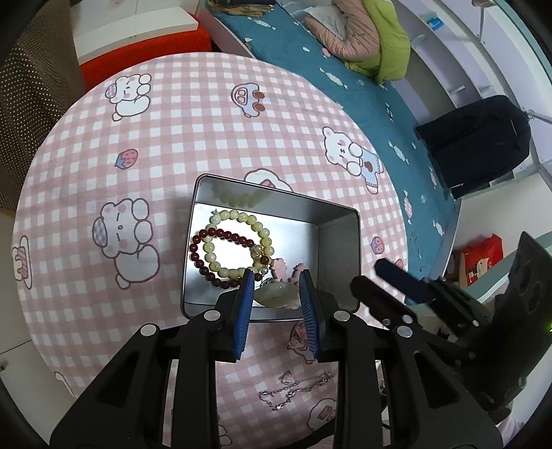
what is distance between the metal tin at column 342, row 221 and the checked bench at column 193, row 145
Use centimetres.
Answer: ~17 cm.
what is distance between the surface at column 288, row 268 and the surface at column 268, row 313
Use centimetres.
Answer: ~7 cm.
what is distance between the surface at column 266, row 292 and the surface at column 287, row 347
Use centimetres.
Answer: ~11 cm.
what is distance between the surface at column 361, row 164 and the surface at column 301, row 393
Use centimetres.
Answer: ~34 cm.
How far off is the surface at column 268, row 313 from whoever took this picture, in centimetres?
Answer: ~15 cm.
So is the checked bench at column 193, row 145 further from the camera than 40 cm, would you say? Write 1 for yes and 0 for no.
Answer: 0
